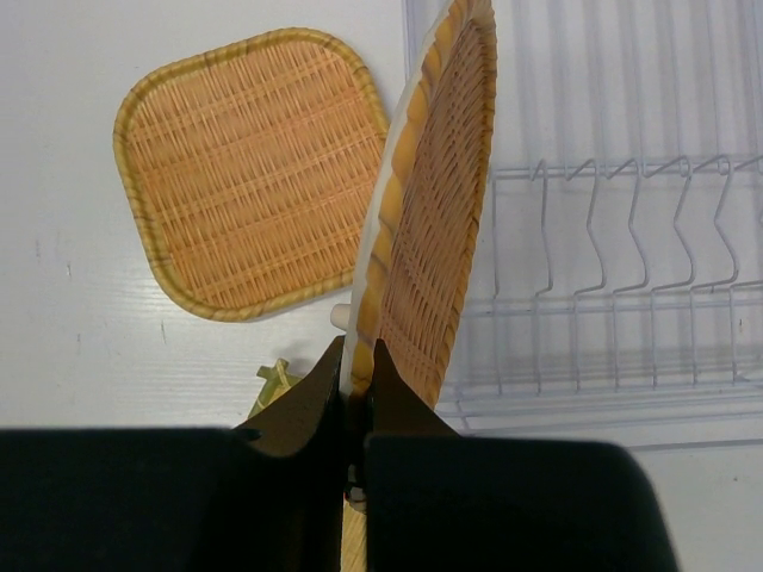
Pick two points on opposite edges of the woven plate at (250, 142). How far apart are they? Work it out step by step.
True size ≈ 19.8 cm
Edges: (221, 48), (302, 299)
Size in pixels = √((302 - 221)² + (299 - 48)²) = 264 px
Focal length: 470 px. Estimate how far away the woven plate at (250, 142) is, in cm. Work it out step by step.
Distance from the camera = focal length · true size / size in pixels = 470 · 19.8 / 264 = 35.2 cm
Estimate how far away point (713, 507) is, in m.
0.358
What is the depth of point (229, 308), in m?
0.337
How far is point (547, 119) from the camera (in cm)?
36.5
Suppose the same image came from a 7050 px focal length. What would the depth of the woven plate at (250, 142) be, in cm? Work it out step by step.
Distance from the camera = focal length · true size / size in pixels = 7050 · 19.8 / 264 = 528.8 cm
